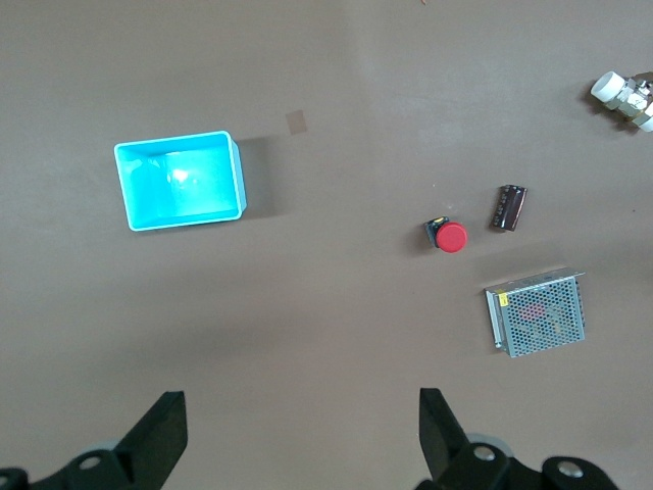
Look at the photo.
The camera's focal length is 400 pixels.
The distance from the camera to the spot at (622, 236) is 57.5 centimeters.
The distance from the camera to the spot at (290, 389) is 61.4 centimeters.
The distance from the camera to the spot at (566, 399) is 61.7 centimeters.
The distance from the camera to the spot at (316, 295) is 58.9 centimeters.
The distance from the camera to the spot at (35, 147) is 55.2 centimeters.
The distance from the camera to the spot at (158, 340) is 60.0 centimeters.
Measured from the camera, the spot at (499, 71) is 53.7 centimeters away.
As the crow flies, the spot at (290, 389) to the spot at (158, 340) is 21.5 centimeters.
